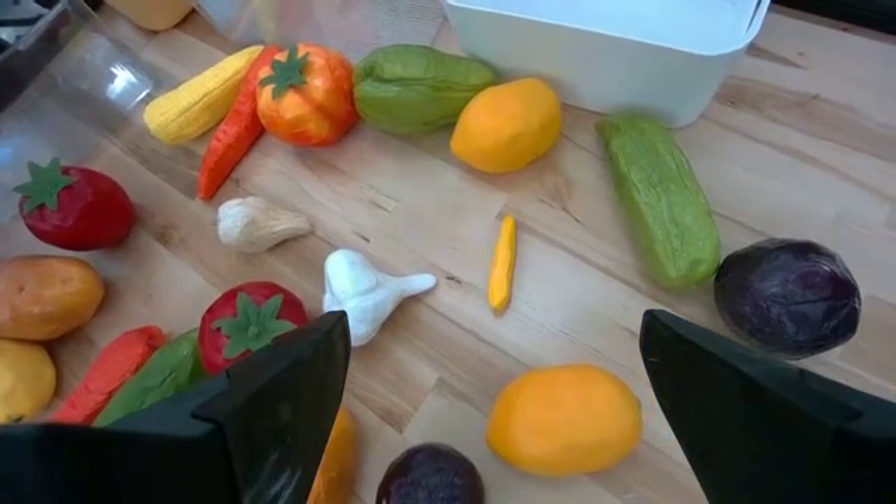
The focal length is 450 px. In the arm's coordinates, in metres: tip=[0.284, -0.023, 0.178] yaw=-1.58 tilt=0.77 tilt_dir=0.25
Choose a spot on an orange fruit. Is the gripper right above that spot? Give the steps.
Orange fruit: at (563, 417)
Spot straight below the gripper: (539, 387)
Error right in the picture ≈ 0.011 m
Error up in the picture ≈ -0.015 m
Picture right, in the arm's axes = (cos(yaw), sin(yaw)) = (cos(-1.58), sin(-1.58)) = (-0.009, -1.000)
Picture up, in the arm's axes = (-sin(yaw), cos(yaw)) = (1.000, -0.009)
Move = error right × picture right + error up × picture up = 0.011 × (-0.009, -1.000) + (-0.015) × (1.000, -0.009) = (-0.015, -0.011) m
Target = tip + move = (0.284, -0.023) + (-0.015, -0.011) = (0.269, -0.034) m
Length of the move = √((-0.015)² + (-0.011)²) = 0.019 m
Lined up (within 0.02 m)? 0.019 < 0.02, so yes
